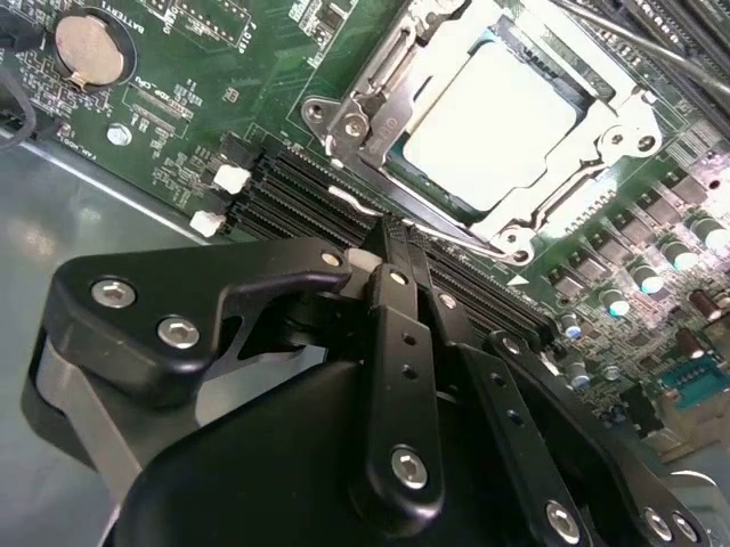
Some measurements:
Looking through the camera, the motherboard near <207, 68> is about 14.2cm away.
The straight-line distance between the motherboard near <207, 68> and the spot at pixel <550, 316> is 16.2cm.
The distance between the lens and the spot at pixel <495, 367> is 9.8cm.
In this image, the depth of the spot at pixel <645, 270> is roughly 17.3cm.
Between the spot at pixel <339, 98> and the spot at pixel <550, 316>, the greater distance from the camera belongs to the spot at pixel <550, 316>.
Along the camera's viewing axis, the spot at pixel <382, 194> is 16.3cm out.
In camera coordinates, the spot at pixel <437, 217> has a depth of 16.6cm.
